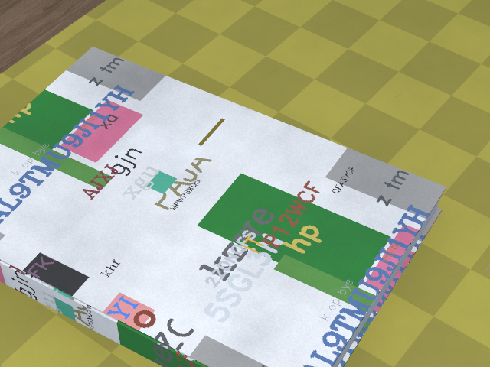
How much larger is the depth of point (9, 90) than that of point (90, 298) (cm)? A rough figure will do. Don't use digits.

Twelve centimetres

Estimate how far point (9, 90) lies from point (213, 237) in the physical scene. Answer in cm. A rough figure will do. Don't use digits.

Seventeen centimetres

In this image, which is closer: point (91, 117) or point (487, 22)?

Point (91, 117)

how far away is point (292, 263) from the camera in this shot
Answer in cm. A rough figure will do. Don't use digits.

Forty-four centimetres

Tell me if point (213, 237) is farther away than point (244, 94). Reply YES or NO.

NO

